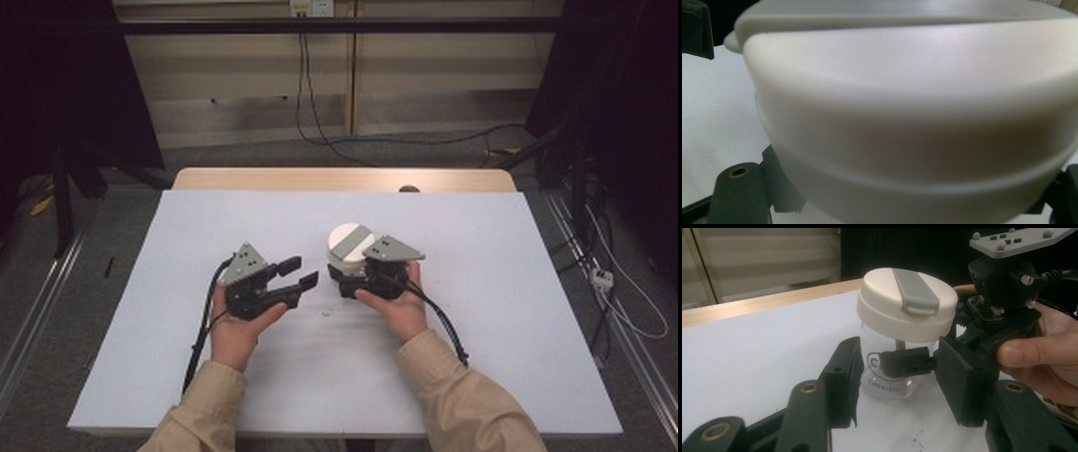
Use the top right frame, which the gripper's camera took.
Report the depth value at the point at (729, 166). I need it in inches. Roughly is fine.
6 inches, roughly.

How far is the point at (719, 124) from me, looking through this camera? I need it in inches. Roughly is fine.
Approximately 7 inches.

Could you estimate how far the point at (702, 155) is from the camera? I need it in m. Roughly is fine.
0.16 meters from the camera.

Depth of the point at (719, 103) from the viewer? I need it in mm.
I'd say 213 millimeters.

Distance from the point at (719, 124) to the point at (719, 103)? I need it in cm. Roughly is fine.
About 4 centimeters.

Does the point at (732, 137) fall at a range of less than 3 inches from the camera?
No.

